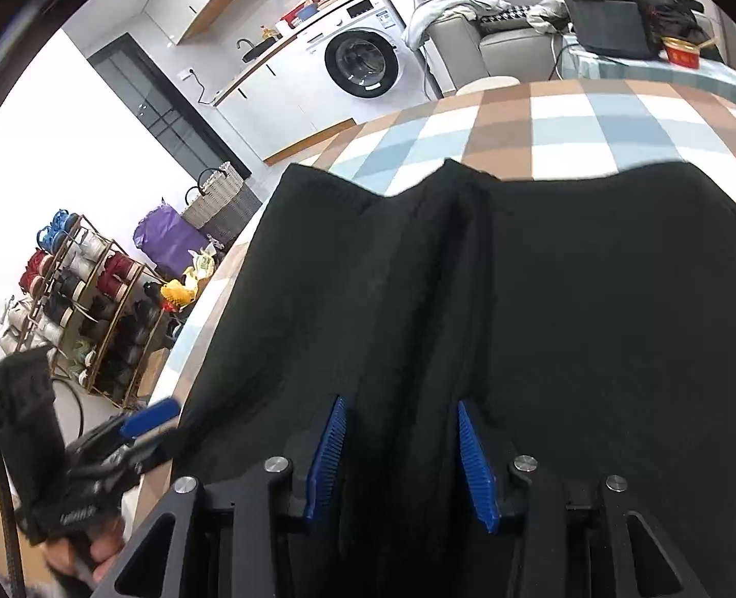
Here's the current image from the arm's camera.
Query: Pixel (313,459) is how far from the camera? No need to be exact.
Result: 7 centimetres
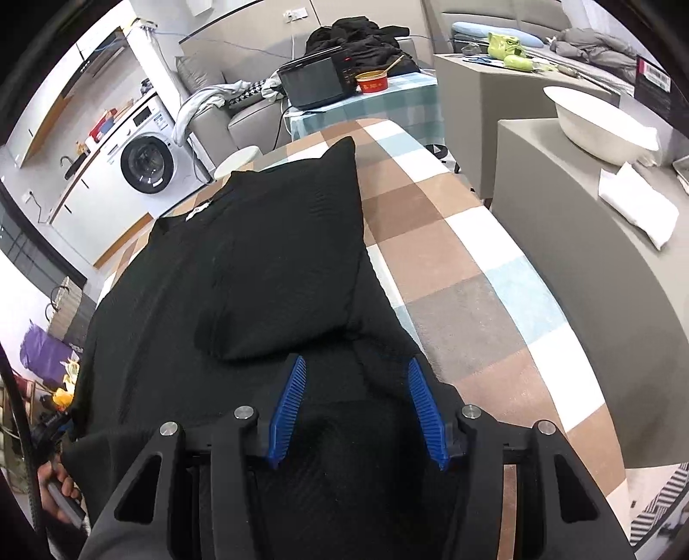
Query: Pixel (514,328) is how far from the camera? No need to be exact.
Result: 16 centimetres
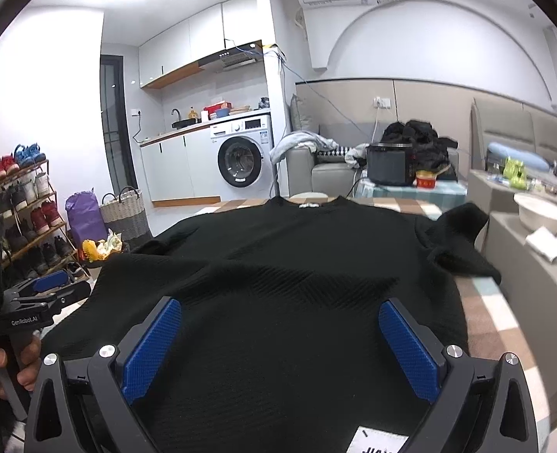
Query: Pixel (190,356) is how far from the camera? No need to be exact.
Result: 22 centimetres
